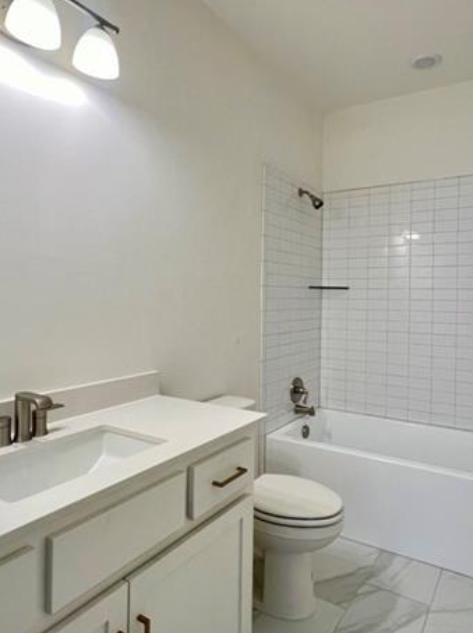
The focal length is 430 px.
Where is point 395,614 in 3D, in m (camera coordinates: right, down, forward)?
(0.66, 1.20, 1.74)

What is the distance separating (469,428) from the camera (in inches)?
97.7

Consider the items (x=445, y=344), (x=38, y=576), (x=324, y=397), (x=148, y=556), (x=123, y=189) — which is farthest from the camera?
(x=324, y=397)

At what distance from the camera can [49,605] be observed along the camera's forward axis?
838mm

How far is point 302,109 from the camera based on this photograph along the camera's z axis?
269 cm

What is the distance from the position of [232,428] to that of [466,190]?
6.96 ft

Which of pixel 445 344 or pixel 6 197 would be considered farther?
pixel 445 344

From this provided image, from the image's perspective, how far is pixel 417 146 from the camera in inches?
102

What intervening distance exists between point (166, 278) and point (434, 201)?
180cm

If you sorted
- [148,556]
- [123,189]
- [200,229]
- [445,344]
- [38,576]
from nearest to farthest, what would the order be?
[38,576]
[148,556]
[123,189]
[200,229]
[445,344]

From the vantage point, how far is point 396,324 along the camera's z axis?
273 centimetres

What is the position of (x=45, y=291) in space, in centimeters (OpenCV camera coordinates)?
(-56, -8, 135)

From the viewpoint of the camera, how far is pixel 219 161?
2.01 meters

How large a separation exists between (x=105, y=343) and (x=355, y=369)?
6.22 feet

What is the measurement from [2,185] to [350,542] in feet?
7.27

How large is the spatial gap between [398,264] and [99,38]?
210 centimetres

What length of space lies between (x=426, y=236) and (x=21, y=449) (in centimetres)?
241

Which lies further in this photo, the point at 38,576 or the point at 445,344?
the point at 445,344

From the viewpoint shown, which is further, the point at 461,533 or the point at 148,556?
the point at 461,533

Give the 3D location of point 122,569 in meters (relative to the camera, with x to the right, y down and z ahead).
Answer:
(-0.24, 0.54, 0.98)

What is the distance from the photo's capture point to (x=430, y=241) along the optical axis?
2.58 m

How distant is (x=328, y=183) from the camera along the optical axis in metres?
2.95

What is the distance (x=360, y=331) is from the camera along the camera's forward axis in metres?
2.88
